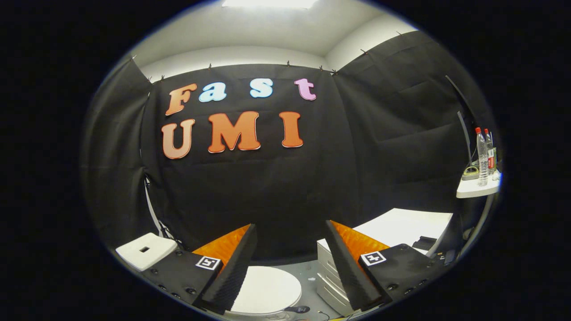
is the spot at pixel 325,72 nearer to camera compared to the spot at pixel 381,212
Nope.
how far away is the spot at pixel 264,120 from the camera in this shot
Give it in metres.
1.075
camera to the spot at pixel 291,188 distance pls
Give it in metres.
1.093
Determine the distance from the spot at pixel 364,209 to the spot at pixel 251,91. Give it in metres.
1.560
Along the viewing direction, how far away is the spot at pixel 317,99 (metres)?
1.236
